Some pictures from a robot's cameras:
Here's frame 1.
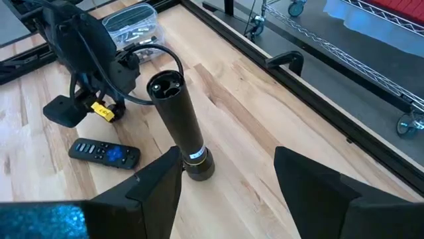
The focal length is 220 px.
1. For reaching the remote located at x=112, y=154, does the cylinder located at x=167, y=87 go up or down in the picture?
down
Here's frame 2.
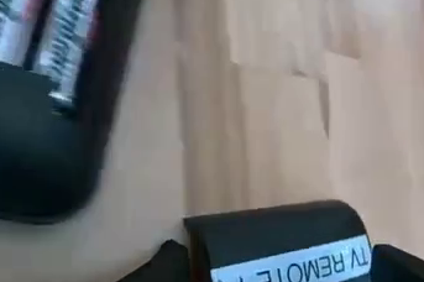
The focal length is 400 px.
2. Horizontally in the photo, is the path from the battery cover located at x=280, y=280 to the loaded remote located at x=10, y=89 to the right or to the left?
left
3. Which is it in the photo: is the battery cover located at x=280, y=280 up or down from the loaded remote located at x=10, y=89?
down
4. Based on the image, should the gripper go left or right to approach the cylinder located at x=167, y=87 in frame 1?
left
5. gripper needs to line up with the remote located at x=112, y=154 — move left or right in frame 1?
left
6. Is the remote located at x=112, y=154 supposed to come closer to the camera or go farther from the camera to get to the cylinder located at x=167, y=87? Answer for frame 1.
closer
